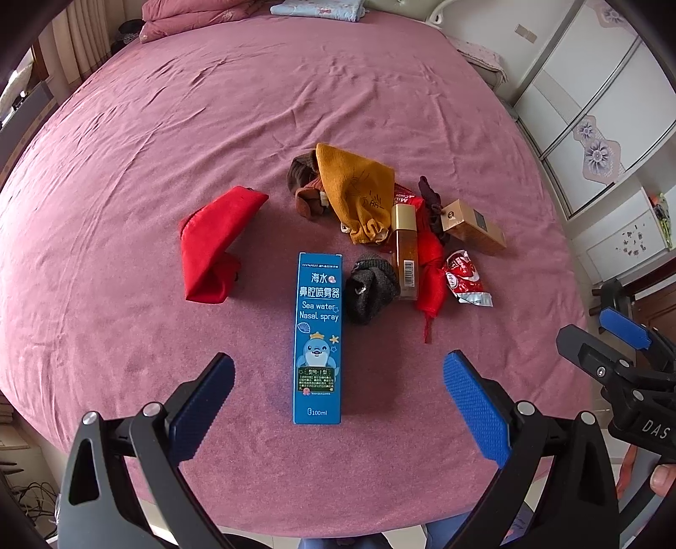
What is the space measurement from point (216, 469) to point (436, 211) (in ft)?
1.379

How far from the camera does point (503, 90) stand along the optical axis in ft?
4.566

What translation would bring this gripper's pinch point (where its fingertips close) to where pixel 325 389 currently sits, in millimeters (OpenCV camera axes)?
(-13, 67, 103)

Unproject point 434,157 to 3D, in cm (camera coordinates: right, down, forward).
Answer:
(18.1, -23.6, 42.9)

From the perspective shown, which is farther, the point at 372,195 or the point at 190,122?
the point at 190,122

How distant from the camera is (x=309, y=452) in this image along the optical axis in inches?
9.55

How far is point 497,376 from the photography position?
302mm

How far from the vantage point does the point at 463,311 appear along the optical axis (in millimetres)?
326

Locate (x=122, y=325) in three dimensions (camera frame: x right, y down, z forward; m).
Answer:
(-0.285, 0.057, 0.250)

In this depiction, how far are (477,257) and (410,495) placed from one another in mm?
353

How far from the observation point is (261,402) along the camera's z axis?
256mm

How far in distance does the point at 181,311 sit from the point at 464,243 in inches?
16.17

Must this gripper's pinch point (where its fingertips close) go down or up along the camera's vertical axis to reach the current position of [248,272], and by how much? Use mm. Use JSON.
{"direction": "up", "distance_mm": 47}

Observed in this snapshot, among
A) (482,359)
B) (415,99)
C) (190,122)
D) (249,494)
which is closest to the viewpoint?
(249,494)

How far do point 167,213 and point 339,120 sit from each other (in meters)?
0.342

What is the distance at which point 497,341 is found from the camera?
1.049 feet

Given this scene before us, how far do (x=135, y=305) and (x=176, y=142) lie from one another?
1.007 ft

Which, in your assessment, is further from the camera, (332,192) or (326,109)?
(326,109)

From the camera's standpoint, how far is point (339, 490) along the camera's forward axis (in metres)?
0.228

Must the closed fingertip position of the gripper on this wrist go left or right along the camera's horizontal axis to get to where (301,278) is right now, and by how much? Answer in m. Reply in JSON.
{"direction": "left", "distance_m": 0.038}

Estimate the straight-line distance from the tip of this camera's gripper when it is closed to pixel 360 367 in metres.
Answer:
0.168

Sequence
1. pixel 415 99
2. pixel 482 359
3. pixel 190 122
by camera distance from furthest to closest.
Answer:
pixel 415 99 → pixel 190 122 → pixel 482 359

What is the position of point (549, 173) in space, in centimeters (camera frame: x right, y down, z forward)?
(148.1, -76.4, 125.4)

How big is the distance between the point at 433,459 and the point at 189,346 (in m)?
0.325

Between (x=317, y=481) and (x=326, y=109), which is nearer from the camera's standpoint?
(x=317, y=481)

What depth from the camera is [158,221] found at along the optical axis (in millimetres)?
302

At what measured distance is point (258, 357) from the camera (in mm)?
274
